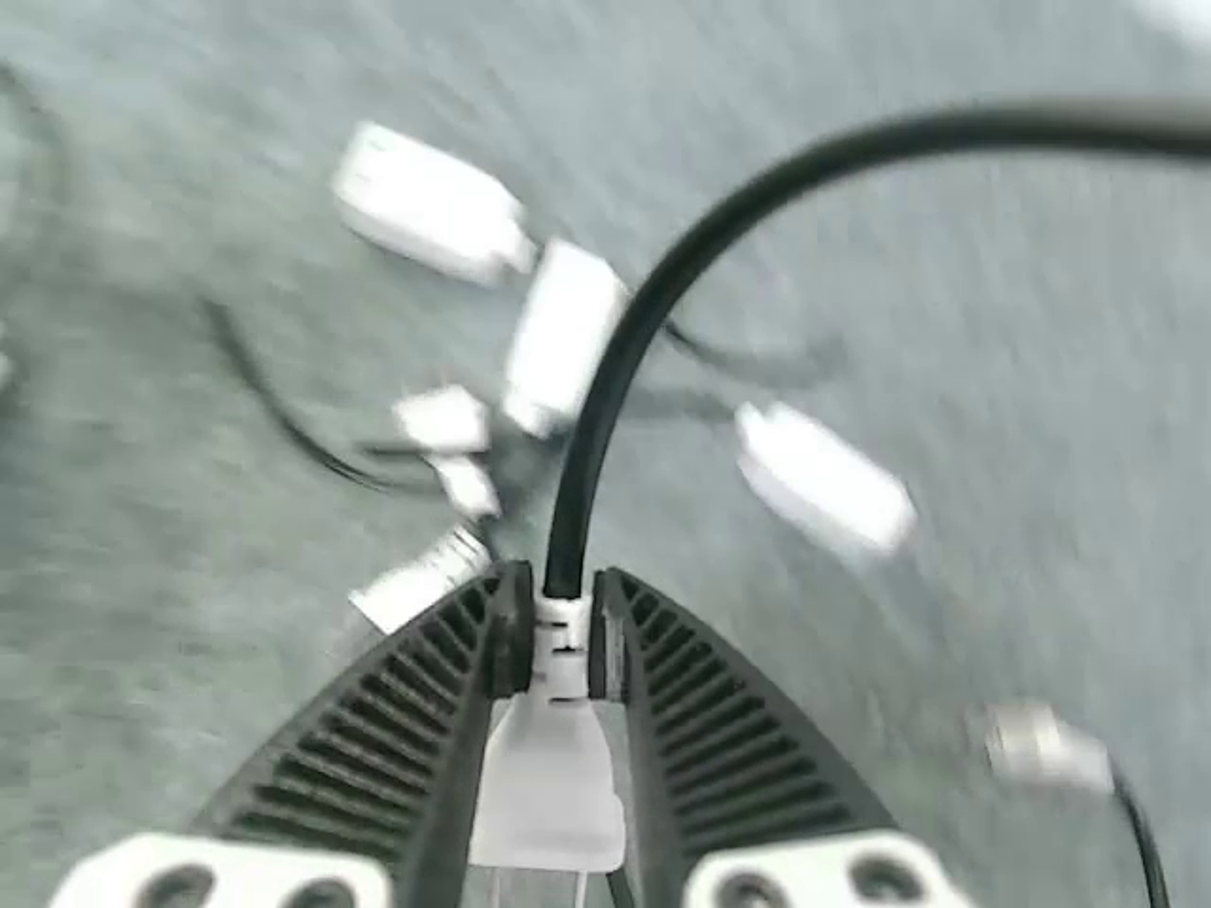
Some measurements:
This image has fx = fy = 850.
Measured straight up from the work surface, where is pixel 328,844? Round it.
Approx. 7 in
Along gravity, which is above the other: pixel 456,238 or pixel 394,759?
Pixel 394,759
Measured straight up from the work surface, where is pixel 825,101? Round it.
Approx. 0 in
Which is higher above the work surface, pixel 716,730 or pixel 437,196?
Pixel 716,730
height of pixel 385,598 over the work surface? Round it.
Approx. 0 in
